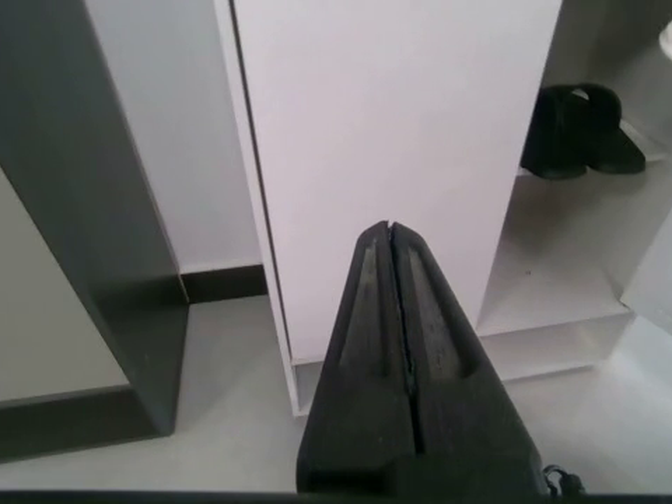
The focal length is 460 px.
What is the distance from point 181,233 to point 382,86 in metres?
0.46

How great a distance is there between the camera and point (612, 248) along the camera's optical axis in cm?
58.6

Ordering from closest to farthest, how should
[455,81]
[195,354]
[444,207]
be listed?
[455,81]
[444,207]
[195,354]

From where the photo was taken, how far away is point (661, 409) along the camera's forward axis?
607 millimetres

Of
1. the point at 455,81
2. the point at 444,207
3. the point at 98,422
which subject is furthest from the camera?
the point at 98,422

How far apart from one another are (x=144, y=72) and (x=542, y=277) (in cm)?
56.6

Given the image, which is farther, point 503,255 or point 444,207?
point 503,255

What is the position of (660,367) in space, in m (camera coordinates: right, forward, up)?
(0.478, 0.649, -0.170)

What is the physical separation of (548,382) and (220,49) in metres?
0.62

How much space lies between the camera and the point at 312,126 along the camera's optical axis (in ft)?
1.14

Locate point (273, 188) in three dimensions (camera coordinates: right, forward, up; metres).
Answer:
(-0.051, 0.379, 0.052)

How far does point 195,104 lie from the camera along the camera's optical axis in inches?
22.66

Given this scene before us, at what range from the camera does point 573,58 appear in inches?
23.10

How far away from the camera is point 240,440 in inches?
23.40

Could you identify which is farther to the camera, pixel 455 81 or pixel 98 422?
pixel 98 422

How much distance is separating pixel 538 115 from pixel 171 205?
0.50 meters

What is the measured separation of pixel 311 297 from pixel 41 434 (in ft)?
1.25

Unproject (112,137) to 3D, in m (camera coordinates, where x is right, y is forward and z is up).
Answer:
(-0.253, 0.527, 0.129)

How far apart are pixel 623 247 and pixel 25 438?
0.77 meters

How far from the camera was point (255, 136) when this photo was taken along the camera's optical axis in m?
0.35

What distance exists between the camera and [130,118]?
1.885 ft

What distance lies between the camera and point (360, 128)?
353 millimetres

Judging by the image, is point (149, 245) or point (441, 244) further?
point (149, 245)
